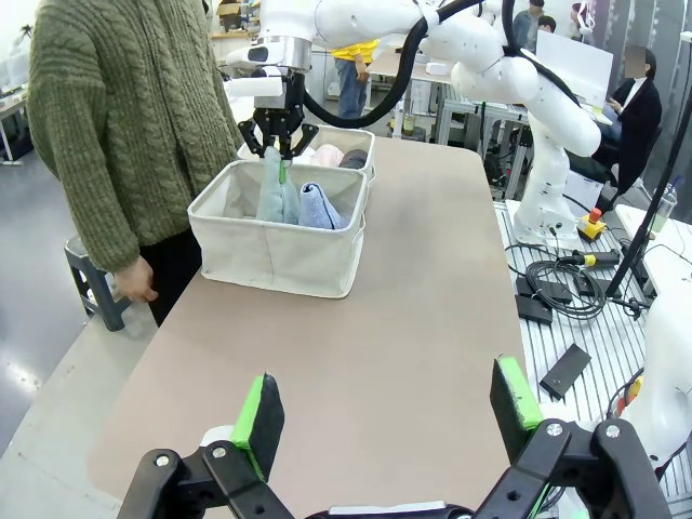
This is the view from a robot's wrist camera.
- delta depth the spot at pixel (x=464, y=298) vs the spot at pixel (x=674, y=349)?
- 0.332 m.
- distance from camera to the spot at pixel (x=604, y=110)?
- 2.038 m.
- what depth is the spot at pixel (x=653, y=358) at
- 0.383 m.
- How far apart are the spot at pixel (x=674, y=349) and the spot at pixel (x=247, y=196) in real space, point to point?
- 0.812 m.
